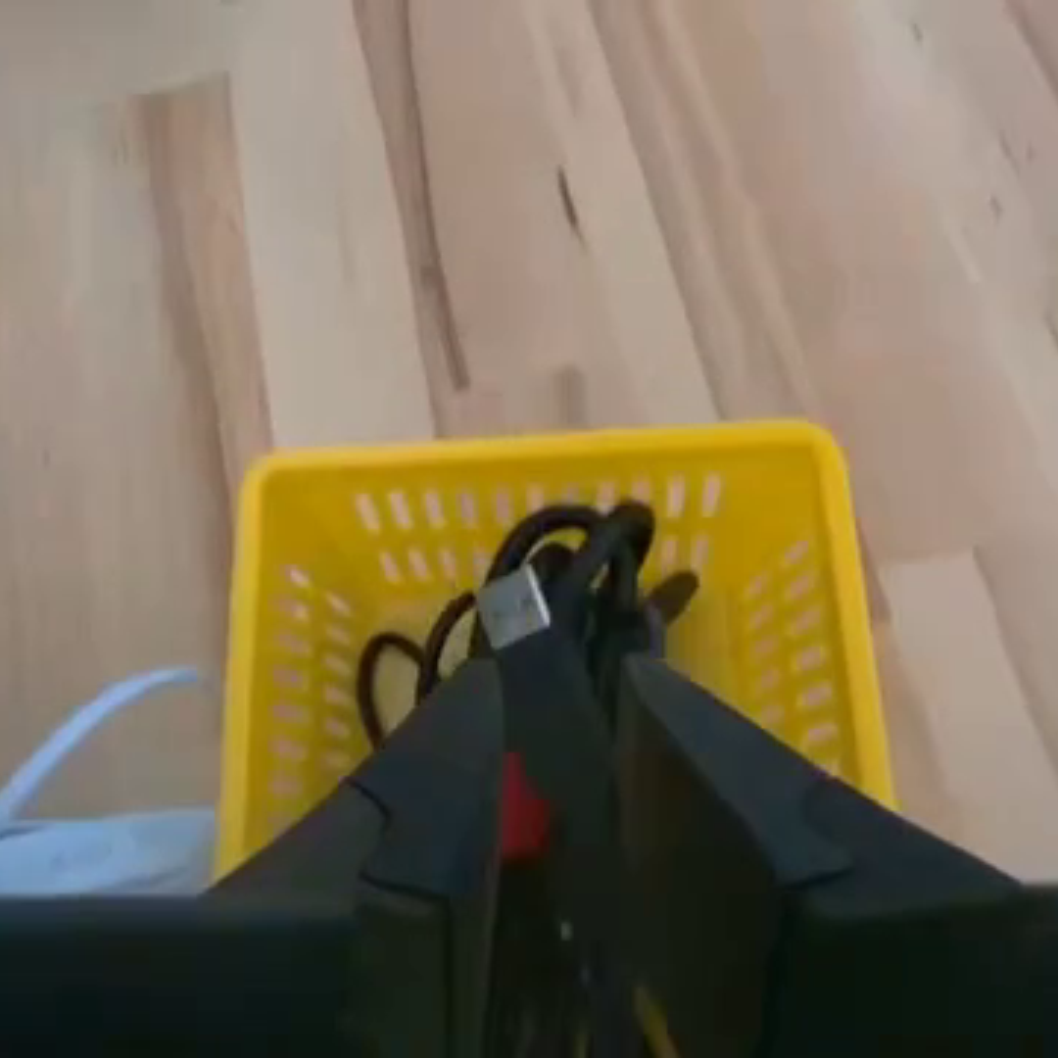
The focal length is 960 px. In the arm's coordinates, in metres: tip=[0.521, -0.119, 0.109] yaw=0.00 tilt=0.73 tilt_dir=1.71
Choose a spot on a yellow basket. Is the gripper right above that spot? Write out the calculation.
Yellow basket: at (371, 524)
Spot straight below the gripper: (573, 759)
Error right in the image ~ -0.041 m
Error up in the image ~ 0.053 m
Image right, in the arm's axes = (cos(yaw), sin(yaw)) = (cos(0.00), sin(0.00)) = (1.000, 0.000)
Image up, in the arm's axes = (-sin(yaw), cos(yaw)) = (0.000, 1.000)
Move = error right * image right + error up * image up = -0.041 * (1.000, 0.000) + 0.053 * (0.000, 1.000) = (-0.041, 0.053) m
Target = tip + move = (0.521, -0.119) + (-0.041, 0.053) = (0.480, -0.066) m
Distance to move = sqrt((-0.041)**2 + 0.053**2) = 0.067 m
Lined up (within 0.02 m)? 0.067 >= 0.02, so no
